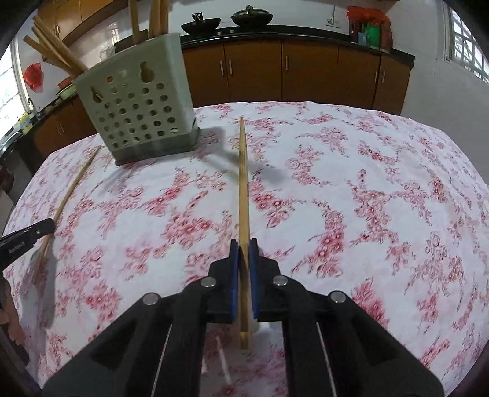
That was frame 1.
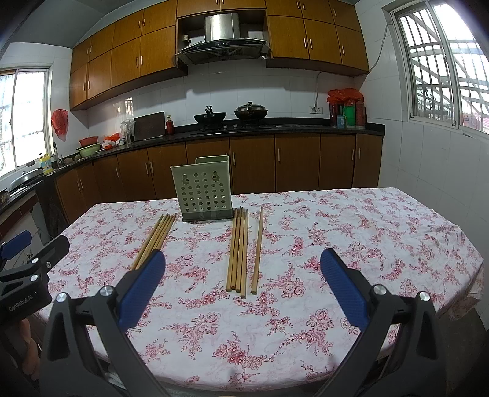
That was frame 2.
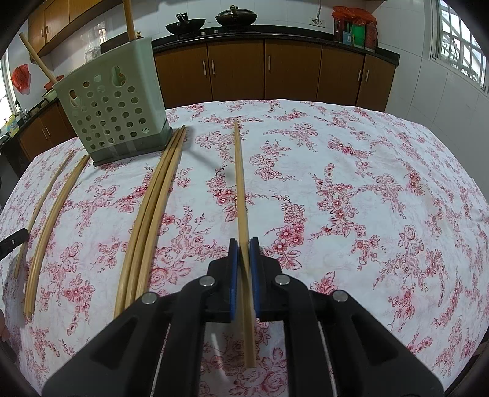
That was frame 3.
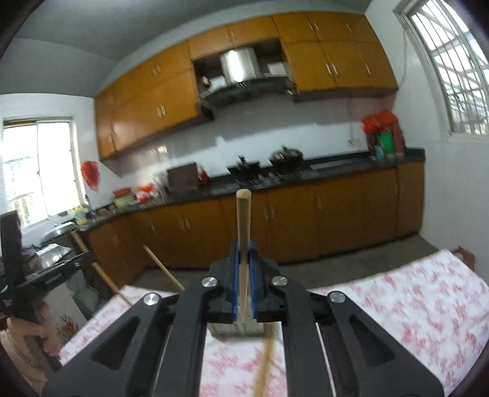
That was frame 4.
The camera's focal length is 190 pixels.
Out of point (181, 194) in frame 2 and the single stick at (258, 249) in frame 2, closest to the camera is the single stick at (258, 249) in frame 2.
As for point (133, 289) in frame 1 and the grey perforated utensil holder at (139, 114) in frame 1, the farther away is the grey perforated utensil holder at (139, 114) in frame 1.
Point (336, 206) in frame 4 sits 137.0 centimetres from the camera.
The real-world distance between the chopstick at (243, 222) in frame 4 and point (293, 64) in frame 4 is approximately 179.0 centimetres.
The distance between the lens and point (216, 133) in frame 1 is 24.2 centimetres.
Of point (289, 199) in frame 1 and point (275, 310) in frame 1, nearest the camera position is point (275, 310) in frame 1.
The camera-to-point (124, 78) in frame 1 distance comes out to 13.4 centimetres.
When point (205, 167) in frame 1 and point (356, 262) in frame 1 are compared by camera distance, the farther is point (205, 167) in frame 1.
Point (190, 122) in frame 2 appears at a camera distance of 196.1 centimetres.
